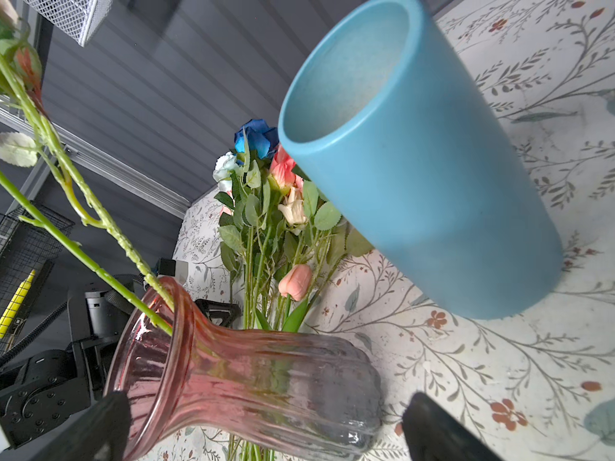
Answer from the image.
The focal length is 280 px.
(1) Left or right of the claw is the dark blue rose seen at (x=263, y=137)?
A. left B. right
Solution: A
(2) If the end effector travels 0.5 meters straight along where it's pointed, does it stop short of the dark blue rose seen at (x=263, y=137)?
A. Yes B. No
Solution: B
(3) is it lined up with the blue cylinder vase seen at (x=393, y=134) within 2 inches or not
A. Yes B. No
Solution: B
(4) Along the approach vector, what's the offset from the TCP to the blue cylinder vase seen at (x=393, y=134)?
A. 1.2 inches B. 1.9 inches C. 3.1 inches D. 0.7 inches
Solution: B
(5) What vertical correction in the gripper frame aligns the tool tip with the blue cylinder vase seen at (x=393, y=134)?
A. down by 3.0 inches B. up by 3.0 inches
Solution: B
